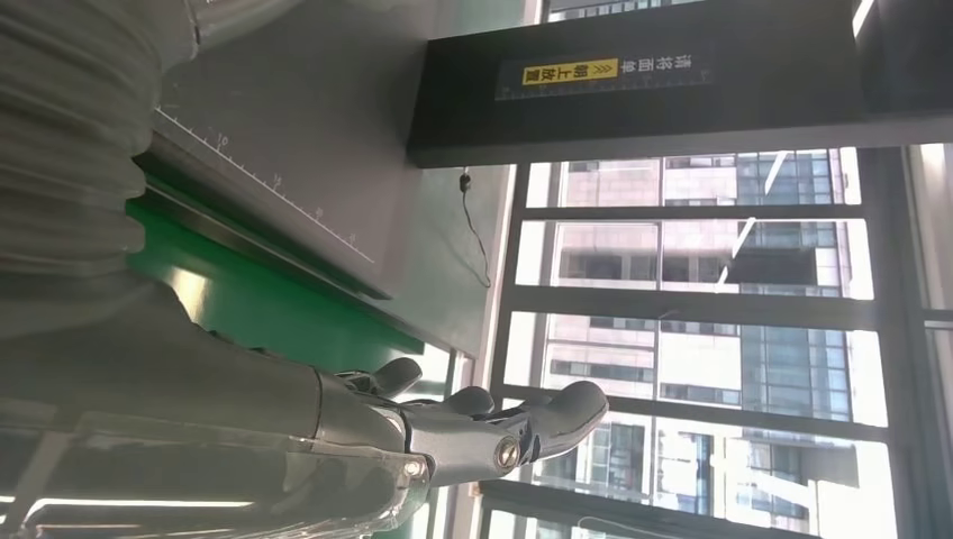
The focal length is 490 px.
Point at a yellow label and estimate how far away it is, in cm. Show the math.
Pixel: (607, 73)
Opposite edges: (522, 76), (618, 67)
Size in the image = sqrt((618 - 522)^2 + (76 - 67)^2) = 96 px
Real size ≈ 9.2 cm
Depth = focal length * real size / size in the image = 490 * 9.2 / 96 = 47.0 cm
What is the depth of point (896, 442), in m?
2.285
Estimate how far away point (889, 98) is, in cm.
36.3
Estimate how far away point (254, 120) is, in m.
0.311
